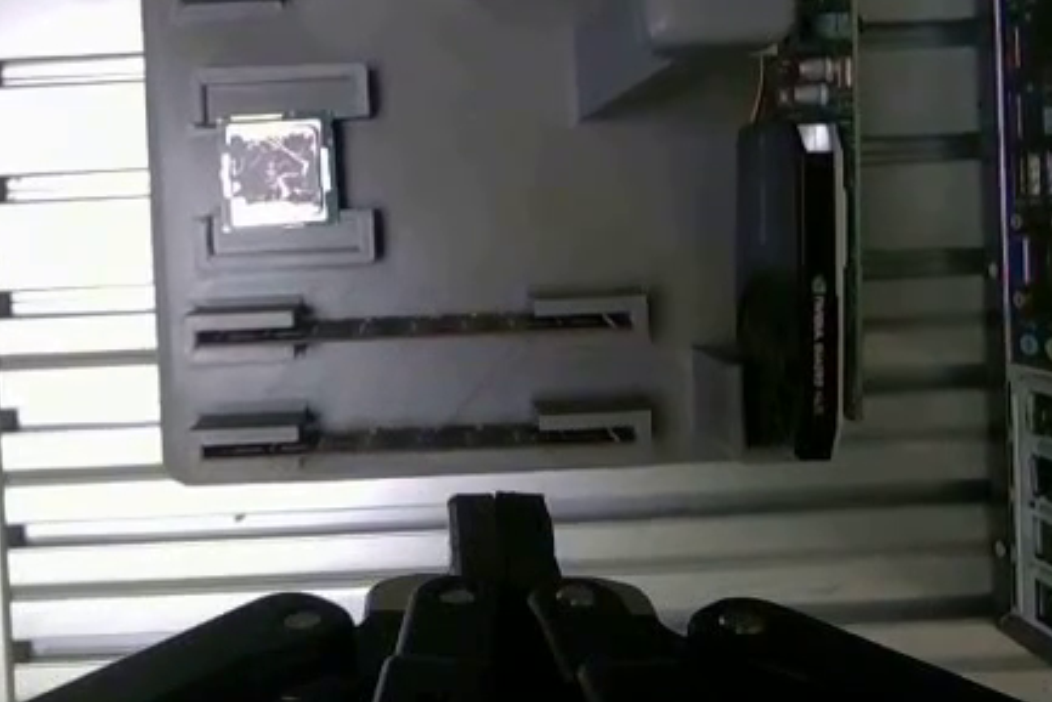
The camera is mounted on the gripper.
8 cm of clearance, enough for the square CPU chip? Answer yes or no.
Yes
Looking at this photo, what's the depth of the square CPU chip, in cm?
30.8 cm
